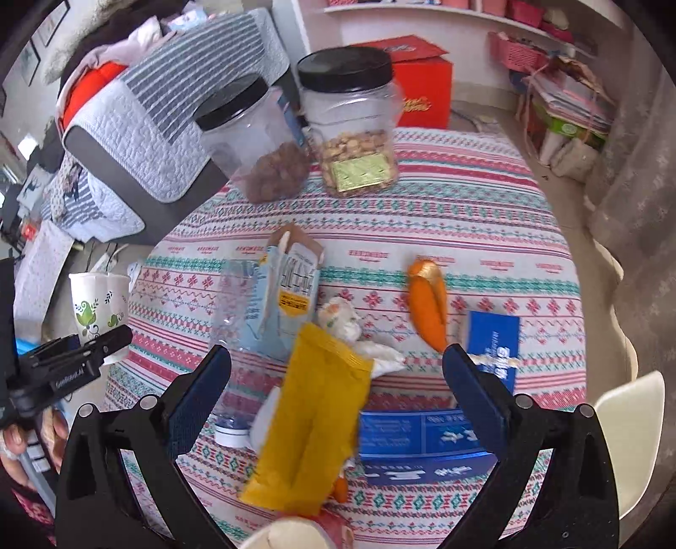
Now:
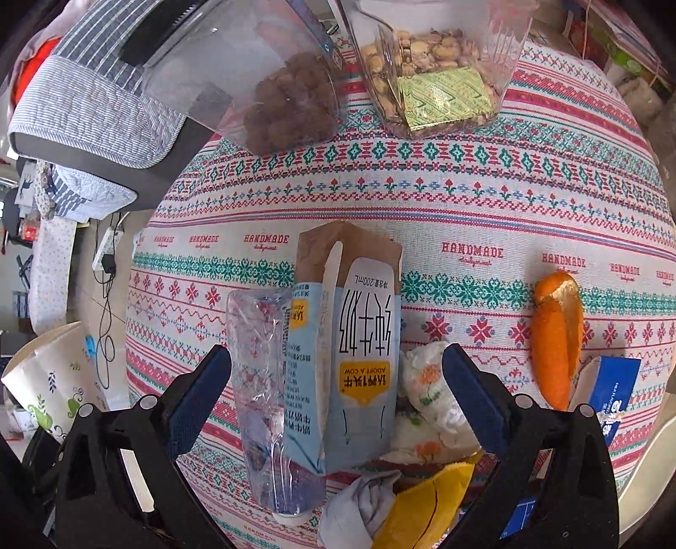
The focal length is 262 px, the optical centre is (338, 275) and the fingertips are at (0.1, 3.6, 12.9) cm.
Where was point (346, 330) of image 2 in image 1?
[286, 276]
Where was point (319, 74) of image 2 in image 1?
[295, 158]
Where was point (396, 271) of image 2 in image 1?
[318, 258]
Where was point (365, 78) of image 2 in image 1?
[319, 162]
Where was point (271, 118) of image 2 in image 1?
[264, 181]
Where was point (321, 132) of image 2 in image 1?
[291, 193]
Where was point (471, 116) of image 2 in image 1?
[376, 182]
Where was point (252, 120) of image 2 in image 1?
[252, 181]
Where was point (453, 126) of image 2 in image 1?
[364, 189]
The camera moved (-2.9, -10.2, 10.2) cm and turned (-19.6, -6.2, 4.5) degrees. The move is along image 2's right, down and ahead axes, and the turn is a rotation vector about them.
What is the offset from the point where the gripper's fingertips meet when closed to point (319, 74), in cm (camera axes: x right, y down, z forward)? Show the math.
Match in image 1: (295, 158)
Lens distortion: too large to triangulate
Estimated depth ~ 13.6 cm
Right of the camera ~ -1.3 cm
Down from the camera ~ -13.4 cm
Offset = (right, down, depth) - fingertips = (-1.3, -13.4, 13.6) - (0.1, 3.6, 12.9) = (-1.4, -17.0, 0.7) cm
Between the fingers? no
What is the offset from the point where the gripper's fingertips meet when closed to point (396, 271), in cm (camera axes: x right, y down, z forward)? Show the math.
Match in image 1: (318, 258)
Lens distortion: small
Corrected for the turn = (318, 258) rotated by (19.6, 6.2, -4.5) degrees = (341, 163)
Disparity in y = 163 - 271 = -108 px
Pixels from centre = 163 - 275 = -112 px
Depth = (focal length * move down - pixels from centre * move ahead) / disparity = (262 * (-10.2) - (-112) * 10.2) / (-108) = (-2672.4 - (-1142.4)) / (-108) = -1530 / (-108) = 14.2 cm
Right of the camera = (x - centre x) * depth / focal length = (396 - 338) * 14.2 / 262 = 3.1 cm
Down from the camera = (y - centre y) * depth / focal length = (271 - 275) * 14.2 / 262 = -0.2 cm
Offset = (right, down, depth) - fingertips = (3.1, -0.2, 14.2) - (0.1, 3.6, 12.9) = (3.0, -3.8, 1.3) cm
Between the fingers? no
